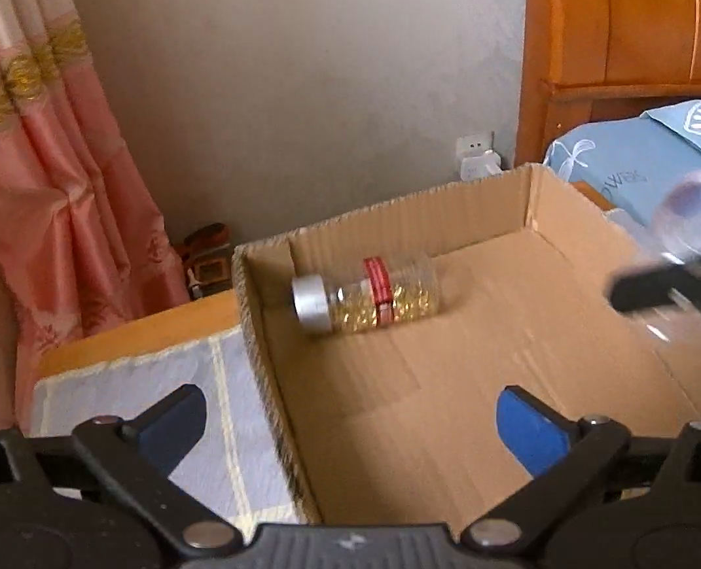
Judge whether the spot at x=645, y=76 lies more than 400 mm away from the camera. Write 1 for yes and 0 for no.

1

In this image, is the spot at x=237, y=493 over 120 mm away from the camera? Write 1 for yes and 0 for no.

1

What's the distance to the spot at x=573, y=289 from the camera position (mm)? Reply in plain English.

346 mm from the camera.

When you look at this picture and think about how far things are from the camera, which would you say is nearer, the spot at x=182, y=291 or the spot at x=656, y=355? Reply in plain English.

The spot at x=656, y=355 is the nearer one.

